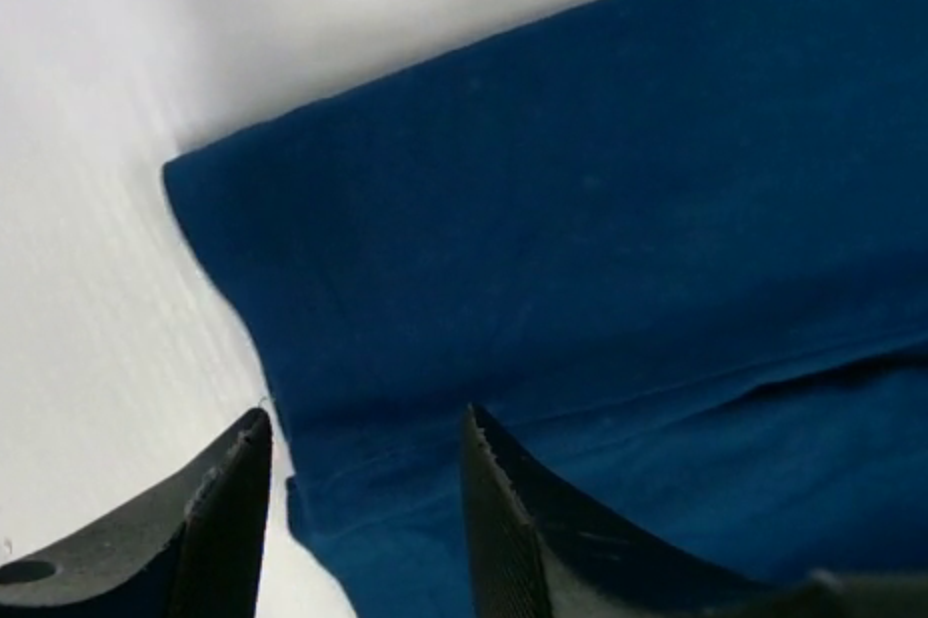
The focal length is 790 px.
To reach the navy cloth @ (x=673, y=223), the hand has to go right.
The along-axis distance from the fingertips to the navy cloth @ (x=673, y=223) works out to 4.9 centimetres.
